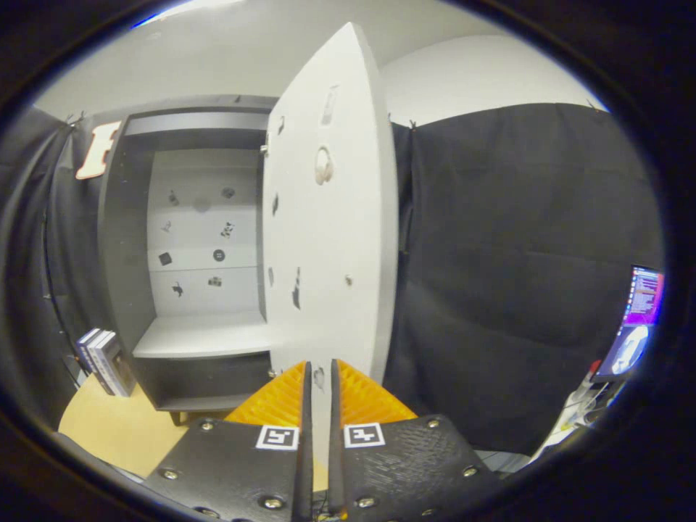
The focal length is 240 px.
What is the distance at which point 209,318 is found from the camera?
610mm

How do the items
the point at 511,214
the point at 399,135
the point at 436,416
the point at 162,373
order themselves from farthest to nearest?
the point at 399,135 → the point at 511,214 → the point at 162,373 → the point at 436,416

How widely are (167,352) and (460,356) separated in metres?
1.179

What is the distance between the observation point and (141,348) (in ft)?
1.160

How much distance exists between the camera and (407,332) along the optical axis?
4.279 ft

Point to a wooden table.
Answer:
(118, 428)

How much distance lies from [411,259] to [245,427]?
1.265 m

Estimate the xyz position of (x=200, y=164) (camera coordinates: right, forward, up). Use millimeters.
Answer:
(-470, 610, 372)

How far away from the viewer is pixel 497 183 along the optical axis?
790mm

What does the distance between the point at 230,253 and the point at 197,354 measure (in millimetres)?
394

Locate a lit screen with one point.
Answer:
(640, 319)

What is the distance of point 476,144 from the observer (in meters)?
0.828

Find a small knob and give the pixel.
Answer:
(349, 279)

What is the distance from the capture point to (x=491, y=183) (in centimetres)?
81.8

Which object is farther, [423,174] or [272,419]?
[423,174]

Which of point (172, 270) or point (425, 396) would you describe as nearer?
point (172, 270)

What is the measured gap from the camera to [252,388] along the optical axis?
1.759 ft

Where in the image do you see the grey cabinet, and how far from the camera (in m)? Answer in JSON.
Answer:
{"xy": [123, 239], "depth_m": 0.378}

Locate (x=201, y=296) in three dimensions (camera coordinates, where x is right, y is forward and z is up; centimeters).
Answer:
(-46.1, 64.1, -12.5)

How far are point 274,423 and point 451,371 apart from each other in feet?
4.119

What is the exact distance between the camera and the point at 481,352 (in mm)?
891
